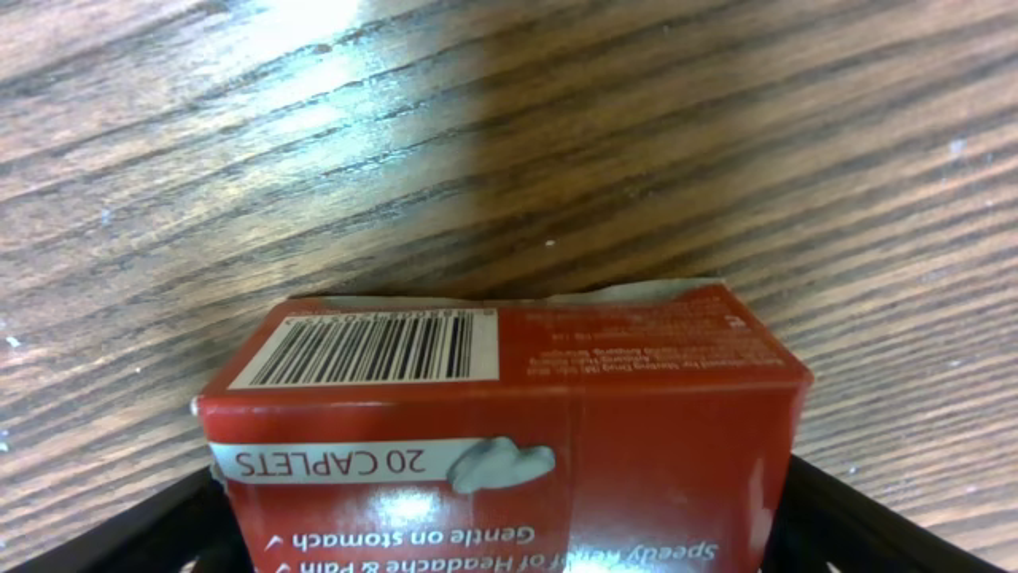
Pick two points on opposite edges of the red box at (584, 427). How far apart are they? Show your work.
Actual span ≈ 6.8 cm
Edge pixels: (204, 427), (794, 427)
Apparent span = 794 - 204 = 590 px
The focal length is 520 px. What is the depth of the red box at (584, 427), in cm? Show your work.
Depth = focal length × actual span / apparent span = 520 × 6.8 / 590 = 6.0 cm
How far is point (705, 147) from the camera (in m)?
0.075
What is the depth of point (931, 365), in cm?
9.3
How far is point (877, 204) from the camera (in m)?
0.080
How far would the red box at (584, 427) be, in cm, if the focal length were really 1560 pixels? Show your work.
Depth = focal length × actual span / apparent span = 1560 × 6.8 / 590 = 18.0 cm
